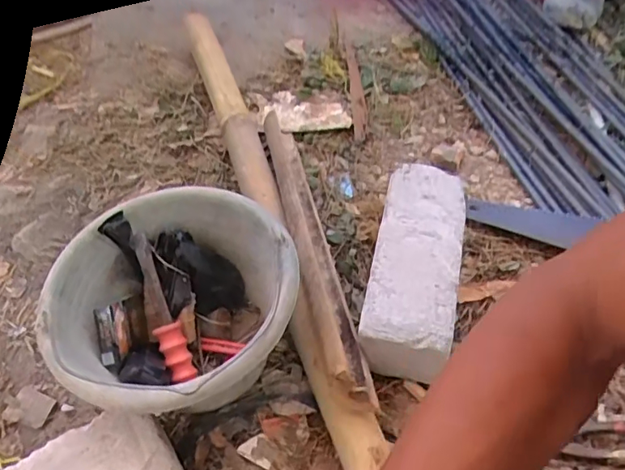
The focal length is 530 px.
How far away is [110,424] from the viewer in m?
0.521

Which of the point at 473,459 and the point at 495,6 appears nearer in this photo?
the point at 473,459

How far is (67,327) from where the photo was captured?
54.9cm

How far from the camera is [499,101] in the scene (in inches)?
36.66

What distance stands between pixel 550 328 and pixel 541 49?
89.6 cm

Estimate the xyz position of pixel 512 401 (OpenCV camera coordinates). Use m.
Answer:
(0.109, 0.090, 0.289)

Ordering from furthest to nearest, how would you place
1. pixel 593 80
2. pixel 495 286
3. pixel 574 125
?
pixel 593 80 → pixel 574 125 → pixel 495 286

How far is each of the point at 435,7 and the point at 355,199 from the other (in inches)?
24.20

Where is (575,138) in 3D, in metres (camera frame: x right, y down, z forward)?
(0.411, -0.151, 0.831)

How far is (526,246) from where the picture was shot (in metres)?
0.721

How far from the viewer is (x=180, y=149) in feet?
2.878

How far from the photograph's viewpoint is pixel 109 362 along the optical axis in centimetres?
56.3

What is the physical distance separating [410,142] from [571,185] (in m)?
0.256

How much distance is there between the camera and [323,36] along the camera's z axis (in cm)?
106.6

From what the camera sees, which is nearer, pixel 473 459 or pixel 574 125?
pixel 473 459

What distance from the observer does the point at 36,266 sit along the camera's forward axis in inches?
29.91

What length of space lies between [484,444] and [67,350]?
40.0 cm

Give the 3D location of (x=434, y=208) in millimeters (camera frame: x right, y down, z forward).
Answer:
(152, -33, 664)

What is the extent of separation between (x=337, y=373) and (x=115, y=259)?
295 mm

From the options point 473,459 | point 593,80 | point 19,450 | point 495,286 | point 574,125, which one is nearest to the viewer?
point 473,459

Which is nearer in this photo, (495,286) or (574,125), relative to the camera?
(495,286)

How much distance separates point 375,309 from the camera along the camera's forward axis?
57.5cm

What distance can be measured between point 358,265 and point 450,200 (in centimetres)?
15.3
